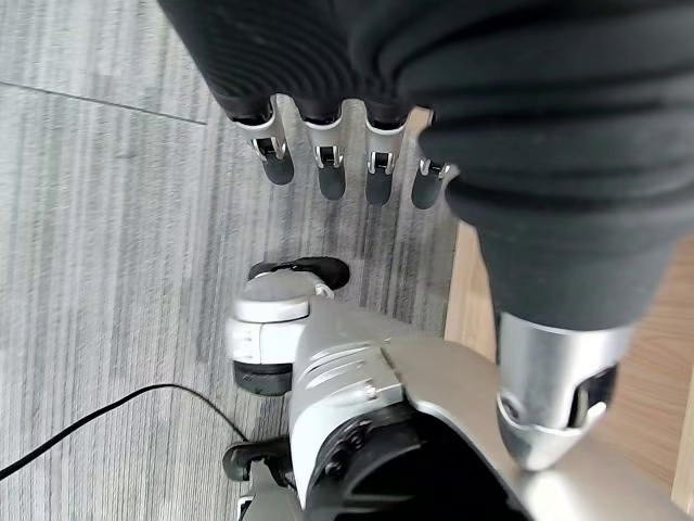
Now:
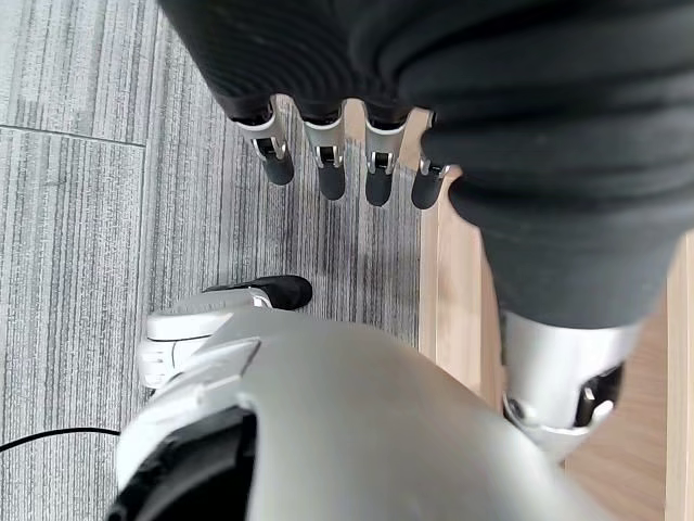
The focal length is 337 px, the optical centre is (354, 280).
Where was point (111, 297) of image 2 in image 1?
[171, 266]
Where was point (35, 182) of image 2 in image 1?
[108, 154]
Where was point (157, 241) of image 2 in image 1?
[214, 217]
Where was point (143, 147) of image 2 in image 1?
[205, 125]
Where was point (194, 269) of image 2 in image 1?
[245, 245]
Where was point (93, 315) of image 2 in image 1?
[156, 281]
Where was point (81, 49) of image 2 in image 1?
[152, 25]
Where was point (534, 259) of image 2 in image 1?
on the gripper
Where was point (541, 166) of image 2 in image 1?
on the gripper
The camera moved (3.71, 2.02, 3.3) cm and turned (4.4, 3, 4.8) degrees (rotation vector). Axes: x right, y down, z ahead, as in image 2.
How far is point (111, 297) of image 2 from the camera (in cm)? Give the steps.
In image 1: (171, 266)
Lens distortion: small
Corrected for the turn = (171, 266) rotated by (-4.4, -3, -4.8) degrees = (148, 308)
Parallax in x = 148 - 111 = 37 px
Pixels from centre = 148 - 354 = -206 px
Depth = (focal length × move right - pixels from centre × move ahead) / parallax = (337 × 3.71 - (-206) × 3.3) / 37 = (1250.27 - (-679.8)) / 37 = 1930.07 / 37 = 52.2 cm
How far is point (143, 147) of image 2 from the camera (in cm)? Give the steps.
In image 1: (205, 125)
Lens distortion: small
Corrected for the turn = (205, 125) rotated by (-4.4, -3, -4.8) degrees = (177, 165)
Parallax in x = 177 - 143 = 34 px
Pixels from centre = 177 - 354 = -177 px
Depth = (focal length × move right - pixels from centre × move ahead) / parallax = (337 × 3.71 - (-177) × 3.3) / 34 = (1250.27 - (-584.1)) / 34 = 1834.37 / 34 = 54.0 cm
